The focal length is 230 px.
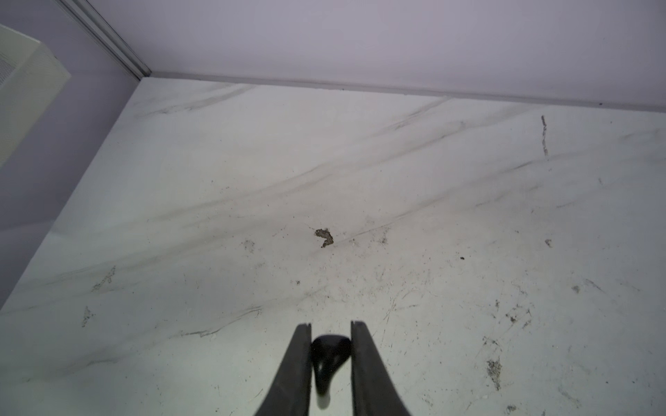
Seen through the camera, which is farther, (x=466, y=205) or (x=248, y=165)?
(x=248, y=165)

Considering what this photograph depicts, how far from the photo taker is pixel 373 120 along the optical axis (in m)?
0.422

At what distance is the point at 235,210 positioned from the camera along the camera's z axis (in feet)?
1.307

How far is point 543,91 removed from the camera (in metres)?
0.396

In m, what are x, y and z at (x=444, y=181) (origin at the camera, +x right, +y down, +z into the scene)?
(0.179, -0.032, 0.362)

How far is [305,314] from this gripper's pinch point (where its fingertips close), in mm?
249

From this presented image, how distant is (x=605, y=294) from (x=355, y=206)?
0.321 m

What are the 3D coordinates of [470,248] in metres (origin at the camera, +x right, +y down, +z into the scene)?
(0.196, 0.058, 0.323)

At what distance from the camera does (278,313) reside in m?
0.329

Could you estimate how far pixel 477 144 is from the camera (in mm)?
375

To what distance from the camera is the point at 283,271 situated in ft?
1.147

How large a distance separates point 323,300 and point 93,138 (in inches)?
23.72

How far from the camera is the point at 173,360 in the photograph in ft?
1.076

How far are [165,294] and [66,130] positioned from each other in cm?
40.2

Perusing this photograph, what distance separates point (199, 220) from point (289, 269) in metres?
0.184

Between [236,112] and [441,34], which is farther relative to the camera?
[236,112]

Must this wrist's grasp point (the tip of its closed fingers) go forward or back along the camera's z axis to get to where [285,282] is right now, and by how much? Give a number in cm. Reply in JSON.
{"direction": "forward", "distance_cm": 24.8}

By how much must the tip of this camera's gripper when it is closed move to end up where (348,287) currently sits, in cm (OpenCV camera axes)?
(2.6, 6.0, 23.3)

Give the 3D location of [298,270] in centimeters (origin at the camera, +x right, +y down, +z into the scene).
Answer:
(-4.5, 9.3, 34.7)

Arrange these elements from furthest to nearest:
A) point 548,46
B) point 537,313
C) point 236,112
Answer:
point 236,112
point 548,46
point 537,313

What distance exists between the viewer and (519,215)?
12.93 inches

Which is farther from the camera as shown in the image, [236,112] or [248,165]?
[236,112]

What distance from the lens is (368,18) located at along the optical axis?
0.360 metres

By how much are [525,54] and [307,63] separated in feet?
1.176

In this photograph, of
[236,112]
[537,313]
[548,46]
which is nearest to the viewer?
[537,313]

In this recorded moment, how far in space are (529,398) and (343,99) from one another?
0.475 metres

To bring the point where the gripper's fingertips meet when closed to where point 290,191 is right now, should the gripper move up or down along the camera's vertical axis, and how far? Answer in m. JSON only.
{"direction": "up", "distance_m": 0.069}
